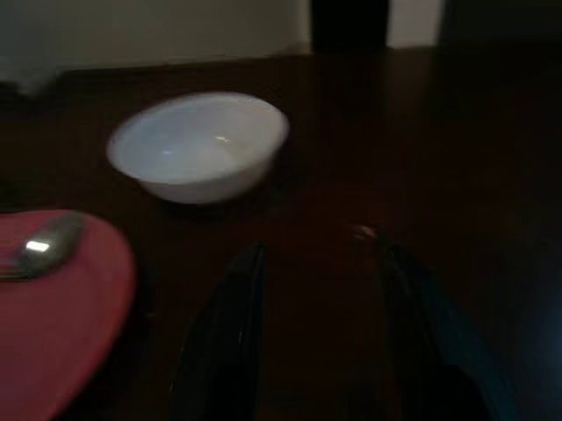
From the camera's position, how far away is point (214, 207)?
298 millimetres

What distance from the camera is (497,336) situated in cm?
18.6

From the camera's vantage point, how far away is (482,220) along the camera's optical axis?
25.6 centimetres

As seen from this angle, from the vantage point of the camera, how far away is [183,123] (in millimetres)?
370

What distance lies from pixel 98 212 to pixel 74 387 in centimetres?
16.7

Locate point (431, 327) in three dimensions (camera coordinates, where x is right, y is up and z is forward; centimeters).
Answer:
(3.0, -2.4, 7.0)

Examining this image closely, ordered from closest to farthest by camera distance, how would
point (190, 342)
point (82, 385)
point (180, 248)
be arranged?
point (190, 342) < point (82, 385) < point (180, 248)

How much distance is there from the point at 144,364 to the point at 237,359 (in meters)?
0.152

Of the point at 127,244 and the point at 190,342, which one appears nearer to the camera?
the point at 190,342

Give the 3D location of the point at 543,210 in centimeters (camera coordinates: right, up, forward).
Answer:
(19.0, -0.3, 25.7)

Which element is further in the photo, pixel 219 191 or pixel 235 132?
pixel 235 132

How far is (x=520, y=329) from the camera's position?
0.619 feet

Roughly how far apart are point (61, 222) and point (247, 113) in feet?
0.637

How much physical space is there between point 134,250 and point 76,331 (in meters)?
0.070

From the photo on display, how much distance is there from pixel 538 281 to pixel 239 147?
0.861 feet

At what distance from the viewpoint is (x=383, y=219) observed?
265 millimetres

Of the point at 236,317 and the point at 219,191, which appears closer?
the point at 236,317

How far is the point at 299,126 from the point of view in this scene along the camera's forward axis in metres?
0.398

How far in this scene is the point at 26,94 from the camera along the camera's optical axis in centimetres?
57.5

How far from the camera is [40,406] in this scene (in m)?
0.166

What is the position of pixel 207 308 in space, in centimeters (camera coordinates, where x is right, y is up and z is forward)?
(-1.6, -2.2, 7.7)

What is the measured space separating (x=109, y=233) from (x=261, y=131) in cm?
16.1

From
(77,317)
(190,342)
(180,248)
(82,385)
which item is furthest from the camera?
(180,248)
